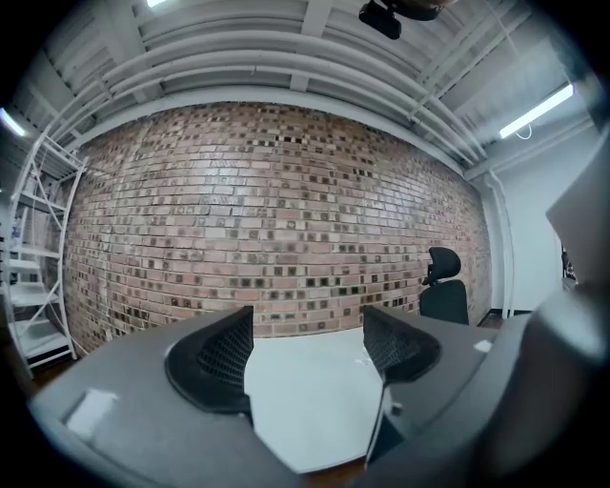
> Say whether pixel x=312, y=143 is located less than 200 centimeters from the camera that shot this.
yes
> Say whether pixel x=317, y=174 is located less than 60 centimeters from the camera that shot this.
no
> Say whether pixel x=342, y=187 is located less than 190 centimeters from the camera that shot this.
yes
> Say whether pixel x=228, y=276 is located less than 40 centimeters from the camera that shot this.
no
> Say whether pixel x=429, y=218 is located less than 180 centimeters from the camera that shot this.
yes
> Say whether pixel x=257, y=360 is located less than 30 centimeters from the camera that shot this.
no
